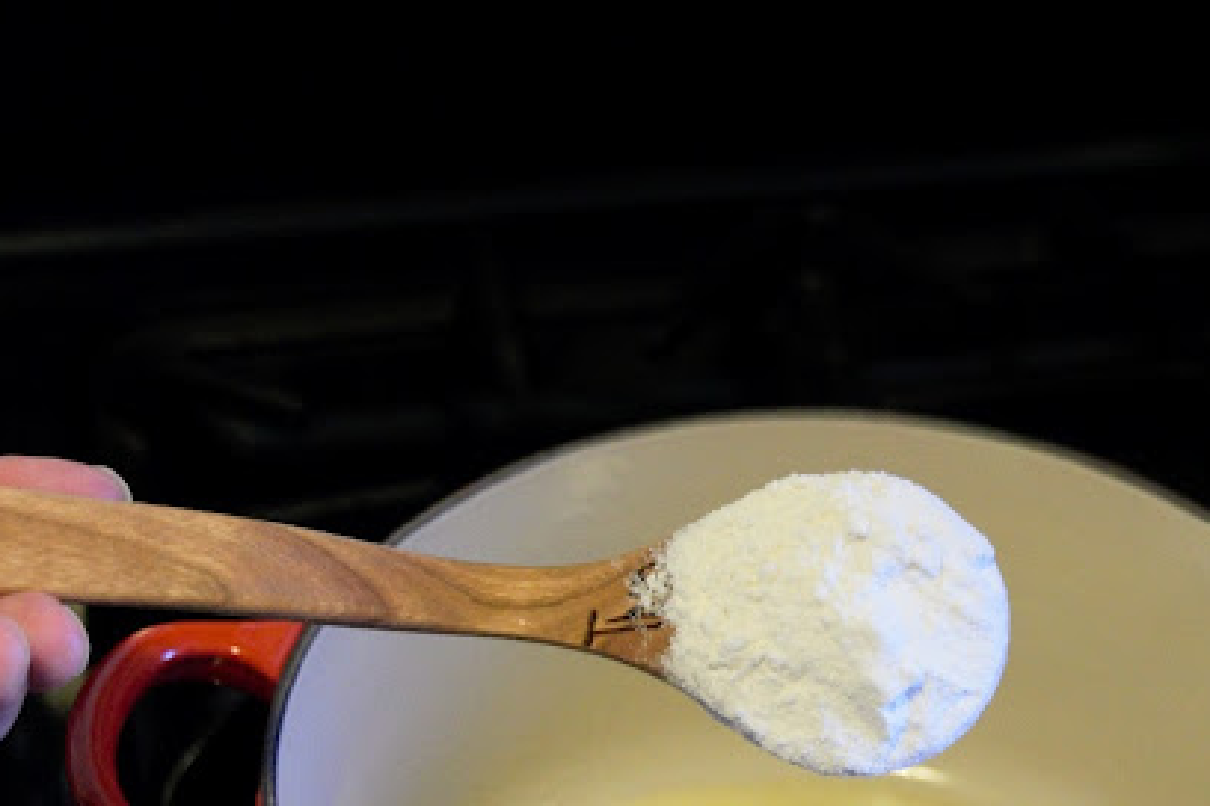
### How much jaw opening does the mound of flour near <834, 620> require?
6.1cm.

### Please report the distance between the lens and the mound of flour near <834, 620>.
54.7cm.

